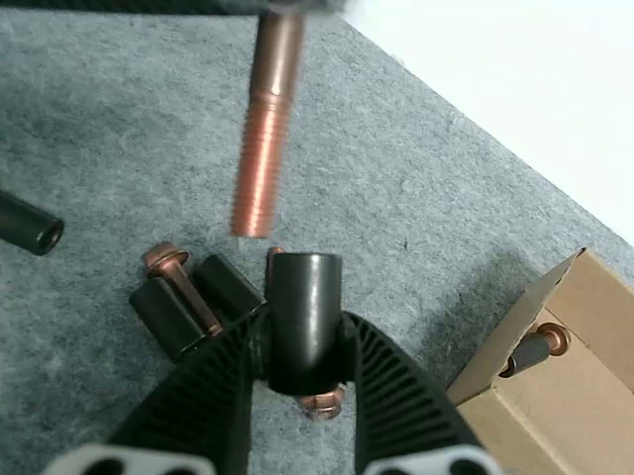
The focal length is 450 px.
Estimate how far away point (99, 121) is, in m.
0.242
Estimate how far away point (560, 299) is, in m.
0.290
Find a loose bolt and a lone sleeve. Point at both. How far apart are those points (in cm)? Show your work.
Loose bolt: pixel (169, 268), depth ≈ 19.3 cm
Lone sleeve: pixel (29, 224), depth ≈ 17.9 cm
Offset in the image plane ≈ 5.4 cm
Depth offset = 19.3 - 17.9 = 1.4 cm
Straight-line distance = √(offset in the image plane² + depth offset²) = √(5.4² + 1.4²) = 5.6 cm
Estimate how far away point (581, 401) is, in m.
0.262
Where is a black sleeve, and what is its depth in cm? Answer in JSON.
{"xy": [305, 308], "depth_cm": 11.9}
